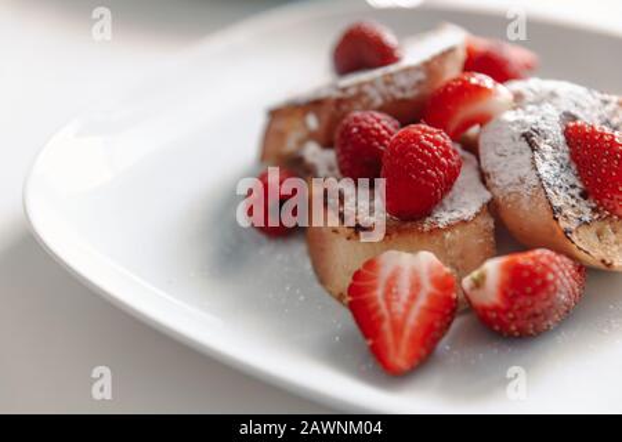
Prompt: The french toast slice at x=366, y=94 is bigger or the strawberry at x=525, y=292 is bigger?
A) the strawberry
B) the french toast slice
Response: B

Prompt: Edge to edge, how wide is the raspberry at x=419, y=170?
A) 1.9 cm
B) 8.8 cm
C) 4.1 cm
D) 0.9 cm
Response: A

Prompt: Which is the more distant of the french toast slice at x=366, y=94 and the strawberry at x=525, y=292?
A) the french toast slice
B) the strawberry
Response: A

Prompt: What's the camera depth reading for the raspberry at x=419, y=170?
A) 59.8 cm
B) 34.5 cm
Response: B

